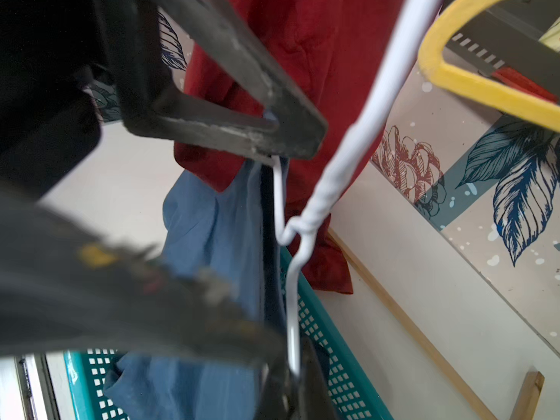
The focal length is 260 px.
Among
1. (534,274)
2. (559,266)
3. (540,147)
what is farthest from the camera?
(534,274)

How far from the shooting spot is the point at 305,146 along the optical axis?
0.288 ft

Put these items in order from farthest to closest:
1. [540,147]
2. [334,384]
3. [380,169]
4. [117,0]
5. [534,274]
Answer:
[380,169] > [534,274] > [540,147] > [334,384] > [117,0]

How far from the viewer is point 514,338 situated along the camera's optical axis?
486 millimetres

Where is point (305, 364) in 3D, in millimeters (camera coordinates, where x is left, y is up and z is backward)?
(-8, -45, -81)

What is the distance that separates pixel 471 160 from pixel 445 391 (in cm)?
41.8

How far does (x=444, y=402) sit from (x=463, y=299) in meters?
0.193

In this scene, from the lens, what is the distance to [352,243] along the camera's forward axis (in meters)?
0.532

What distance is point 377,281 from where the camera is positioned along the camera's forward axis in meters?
0.490

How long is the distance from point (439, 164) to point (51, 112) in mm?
678

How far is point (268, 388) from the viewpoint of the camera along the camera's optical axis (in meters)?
0.074

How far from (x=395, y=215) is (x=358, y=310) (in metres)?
0.248

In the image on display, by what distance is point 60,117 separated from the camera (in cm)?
7.9

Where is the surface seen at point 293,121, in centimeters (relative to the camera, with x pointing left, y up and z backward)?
(-0.5, 2.7, -8.3)

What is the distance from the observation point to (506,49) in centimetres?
30.0

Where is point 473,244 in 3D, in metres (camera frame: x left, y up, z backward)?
(-0.452, -0.073, -0.580)

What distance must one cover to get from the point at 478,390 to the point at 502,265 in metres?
0.263

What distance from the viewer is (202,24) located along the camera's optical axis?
0.071 m

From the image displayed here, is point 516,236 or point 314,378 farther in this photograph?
point 516,236

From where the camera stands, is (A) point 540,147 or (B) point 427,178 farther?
(B) point 427,178

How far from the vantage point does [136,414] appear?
0.266 meters

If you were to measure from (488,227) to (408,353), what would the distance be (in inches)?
12.95

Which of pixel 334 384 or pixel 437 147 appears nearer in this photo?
pixel 334 384
